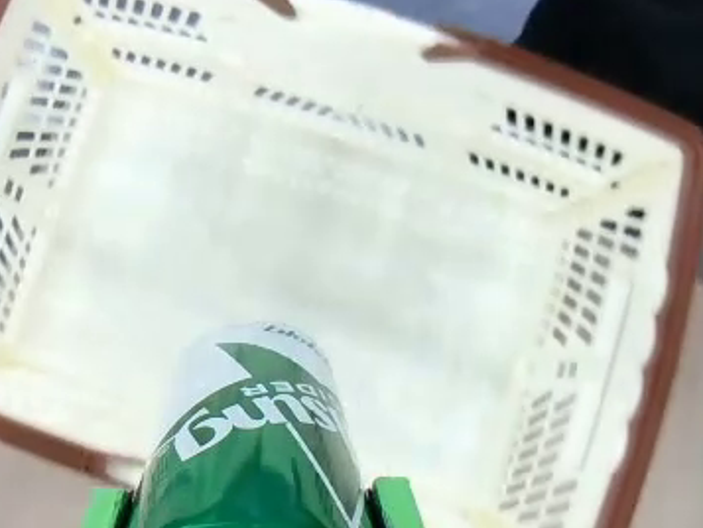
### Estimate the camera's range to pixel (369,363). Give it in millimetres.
around 510mm

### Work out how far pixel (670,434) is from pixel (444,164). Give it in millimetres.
around 278mm

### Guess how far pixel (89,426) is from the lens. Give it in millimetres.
around 413mm

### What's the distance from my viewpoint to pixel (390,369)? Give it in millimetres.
around 511mm

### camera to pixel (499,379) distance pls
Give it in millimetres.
around 516mm

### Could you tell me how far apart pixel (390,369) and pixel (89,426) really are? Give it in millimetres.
around 215mm

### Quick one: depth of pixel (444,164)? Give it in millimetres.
around 506mm

